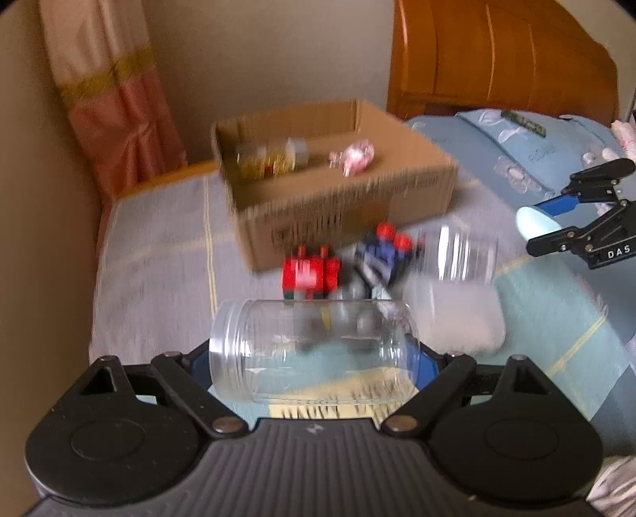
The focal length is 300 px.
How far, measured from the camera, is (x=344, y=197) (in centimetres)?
26.0

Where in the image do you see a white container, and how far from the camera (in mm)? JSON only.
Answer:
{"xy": [457, 318], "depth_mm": 209}

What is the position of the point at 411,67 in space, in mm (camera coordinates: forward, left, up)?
(680, -280, 578)

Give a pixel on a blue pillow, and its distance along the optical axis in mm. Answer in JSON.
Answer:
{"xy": [529, 147], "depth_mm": 612}

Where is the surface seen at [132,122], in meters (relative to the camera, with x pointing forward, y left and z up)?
(0.505, 0.404, 0.320)

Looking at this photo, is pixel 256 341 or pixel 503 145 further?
pixel 503 145

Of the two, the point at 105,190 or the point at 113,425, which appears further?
the point at 105,190

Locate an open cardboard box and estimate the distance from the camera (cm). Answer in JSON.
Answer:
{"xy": [350, 207], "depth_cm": 27.1}

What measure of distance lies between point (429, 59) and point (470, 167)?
0.38m

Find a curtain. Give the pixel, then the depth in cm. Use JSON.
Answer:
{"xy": [115, 92], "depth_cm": 42.1}

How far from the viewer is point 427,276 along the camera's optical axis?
0.24 m

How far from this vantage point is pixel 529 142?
61.4cm

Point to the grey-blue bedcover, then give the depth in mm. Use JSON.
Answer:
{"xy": [159, 255], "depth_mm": 306}

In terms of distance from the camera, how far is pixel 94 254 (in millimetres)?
563

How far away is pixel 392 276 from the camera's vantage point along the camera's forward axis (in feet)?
0.88

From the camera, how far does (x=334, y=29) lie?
27.89 inches

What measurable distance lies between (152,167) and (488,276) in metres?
0.69

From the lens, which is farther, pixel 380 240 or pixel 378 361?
pixel 380 240

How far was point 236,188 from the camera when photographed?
361 mm

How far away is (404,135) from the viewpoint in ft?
1.20

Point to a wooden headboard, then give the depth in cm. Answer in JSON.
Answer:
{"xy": [497, 60], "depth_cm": 68.4}

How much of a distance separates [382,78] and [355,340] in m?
1.05

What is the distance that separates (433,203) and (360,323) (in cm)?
25.1
